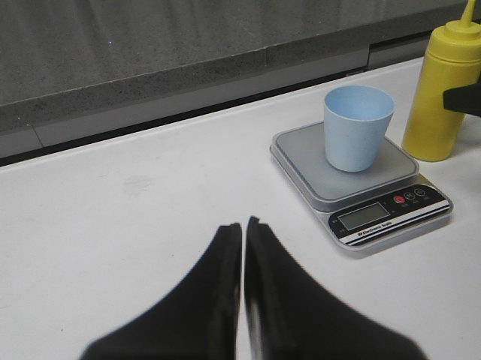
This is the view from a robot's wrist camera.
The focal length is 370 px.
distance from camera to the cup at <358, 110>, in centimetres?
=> I'd say 44.8 cm.
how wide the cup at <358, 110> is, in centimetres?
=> The cup at <358, 110>: about 6.6 cm.
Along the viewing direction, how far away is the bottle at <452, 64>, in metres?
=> It's 0.413 m away.
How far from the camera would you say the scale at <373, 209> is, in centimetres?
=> Looks like 42.0 cm.
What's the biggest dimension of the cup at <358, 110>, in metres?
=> Somewhere around 0.101 m.
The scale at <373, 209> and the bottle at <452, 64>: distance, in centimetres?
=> The distance is about 18.4 cm.
